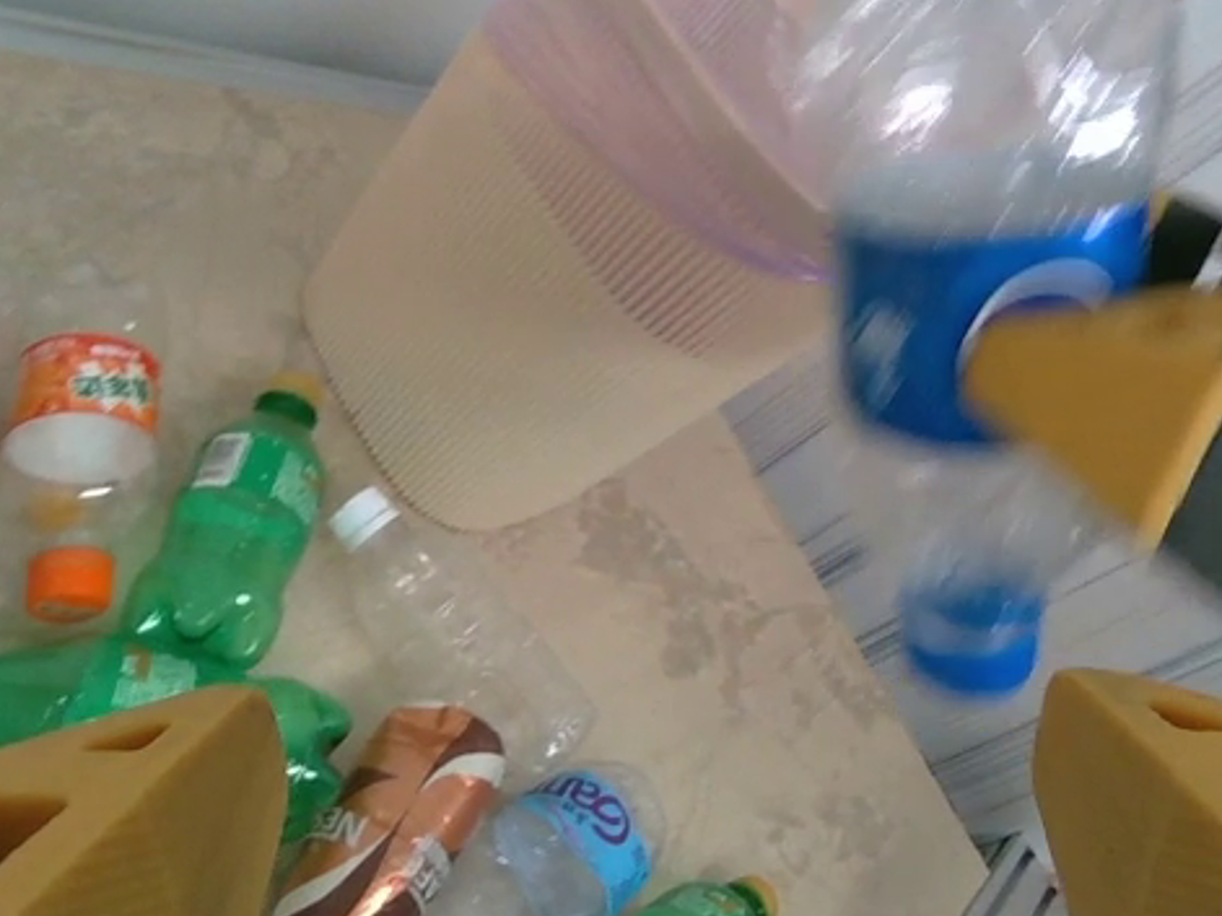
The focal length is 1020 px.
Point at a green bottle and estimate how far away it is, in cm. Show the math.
Position in the image: (245, 515)
Opposite edges: (182, 492), (310, 537)
Span in pixels = √((310 - 182)² + (537 - 492)²) = 136 px
Physical span ≈ 5.8 cm
Distance from the camera = focal length · physical span / span in pixels = 1020 · 5.8 / 136 = 43.5 cm
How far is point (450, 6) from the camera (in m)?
0.860
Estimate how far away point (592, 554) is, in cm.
65.4
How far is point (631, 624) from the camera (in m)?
0.642
